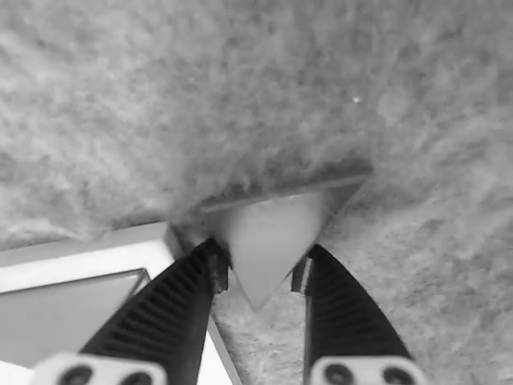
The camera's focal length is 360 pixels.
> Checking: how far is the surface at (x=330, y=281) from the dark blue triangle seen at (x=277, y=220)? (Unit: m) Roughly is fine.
0.02 m.
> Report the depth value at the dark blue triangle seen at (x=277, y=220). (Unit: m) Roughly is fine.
0.10 m.
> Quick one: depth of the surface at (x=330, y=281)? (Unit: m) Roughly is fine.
0.10 m.
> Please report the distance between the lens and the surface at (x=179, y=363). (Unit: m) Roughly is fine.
0.08 m.
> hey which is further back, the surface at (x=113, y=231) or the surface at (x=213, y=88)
The surface at (x=113, y=231).
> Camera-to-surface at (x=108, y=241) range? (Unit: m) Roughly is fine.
0.11 m.
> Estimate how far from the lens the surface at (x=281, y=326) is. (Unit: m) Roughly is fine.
0.14 m.
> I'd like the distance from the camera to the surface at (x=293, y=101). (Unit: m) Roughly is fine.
0.09 m.
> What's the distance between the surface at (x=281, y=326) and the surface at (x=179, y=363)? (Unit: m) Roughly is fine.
0.07 m.
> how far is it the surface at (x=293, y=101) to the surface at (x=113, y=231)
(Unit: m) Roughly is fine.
0.07 m.
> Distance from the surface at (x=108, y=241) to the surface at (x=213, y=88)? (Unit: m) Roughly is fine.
0.06 m.
